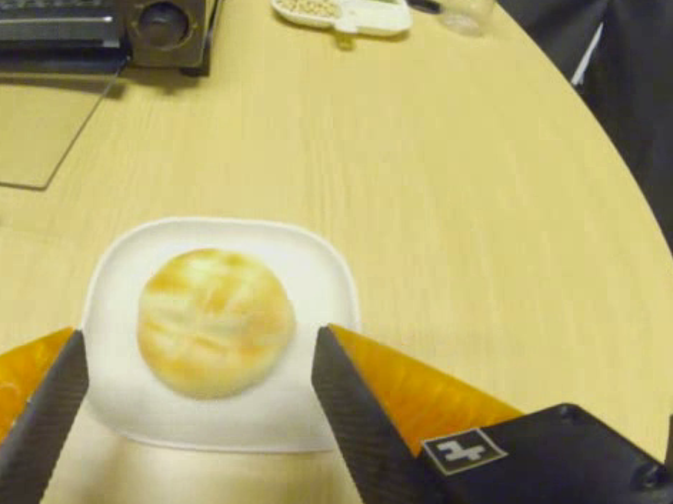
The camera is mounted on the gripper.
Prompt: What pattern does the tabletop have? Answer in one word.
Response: Woodgrain

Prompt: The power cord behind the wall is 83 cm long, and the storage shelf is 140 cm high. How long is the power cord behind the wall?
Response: 83 cm

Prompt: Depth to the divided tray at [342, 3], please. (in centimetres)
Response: ~41.6 centimetres

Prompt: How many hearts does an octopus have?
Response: An octopus has three hearts.

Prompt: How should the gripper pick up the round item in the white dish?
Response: Gently, by its opposite edges

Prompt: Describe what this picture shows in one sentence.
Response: A gripper with orange and black fingers is over a table, where a round, flat, bread-like item sits on a white dish, with a dark appliance and a white container farther back.

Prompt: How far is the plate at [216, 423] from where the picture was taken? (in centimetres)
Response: ~19.3 centimetres

